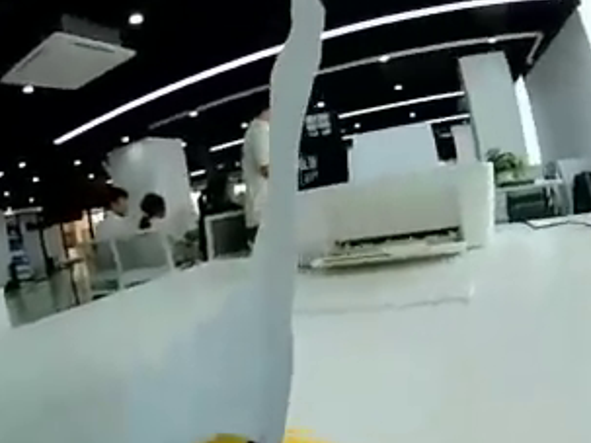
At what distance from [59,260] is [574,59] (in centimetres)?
675.1

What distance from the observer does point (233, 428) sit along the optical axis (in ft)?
0.73

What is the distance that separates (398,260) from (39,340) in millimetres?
604

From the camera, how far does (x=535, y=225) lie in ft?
2.74

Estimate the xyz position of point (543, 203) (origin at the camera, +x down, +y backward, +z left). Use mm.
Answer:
(-189, -3123, -2167)

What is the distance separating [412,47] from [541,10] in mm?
1842

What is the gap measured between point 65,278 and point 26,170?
59.34 inches

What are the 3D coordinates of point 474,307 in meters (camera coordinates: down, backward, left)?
(0.081, -0.371, -0.178)

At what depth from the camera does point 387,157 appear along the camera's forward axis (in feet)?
3.26

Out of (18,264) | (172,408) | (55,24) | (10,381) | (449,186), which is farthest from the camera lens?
(18,264)

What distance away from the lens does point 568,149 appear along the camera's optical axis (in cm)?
457.6

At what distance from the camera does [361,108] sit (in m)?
5.87

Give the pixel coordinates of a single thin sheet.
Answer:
[264,344]

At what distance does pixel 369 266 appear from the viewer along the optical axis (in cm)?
70.0

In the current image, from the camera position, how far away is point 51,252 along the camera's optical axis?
447.7 cm

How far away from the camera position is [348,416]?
218 millimetres

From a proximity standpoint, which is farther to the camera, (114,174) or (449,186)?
(114,174)

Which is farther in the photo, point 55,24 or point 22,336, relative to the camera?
point 55,24
